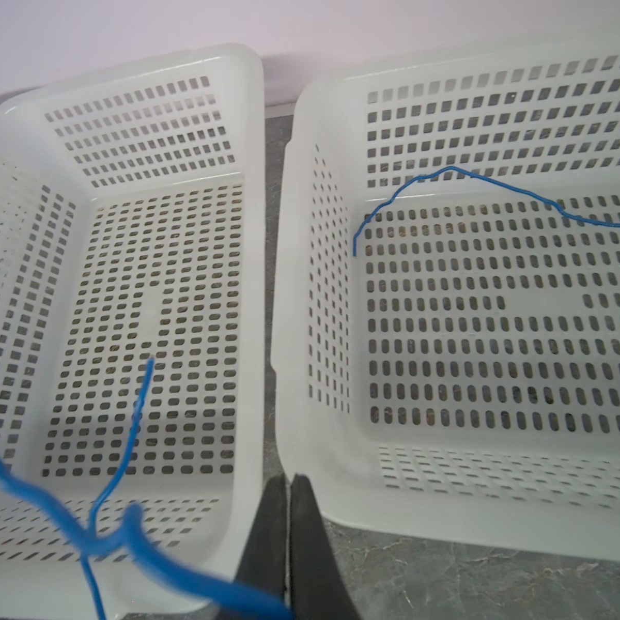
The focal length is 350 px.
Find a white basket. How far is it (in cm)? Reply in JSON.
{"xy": [525, 397], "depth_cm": 23.4}
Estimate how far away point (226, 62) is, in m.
0.279
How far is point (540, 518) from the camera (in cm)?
13.4
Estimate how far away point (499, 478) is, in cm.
17.4
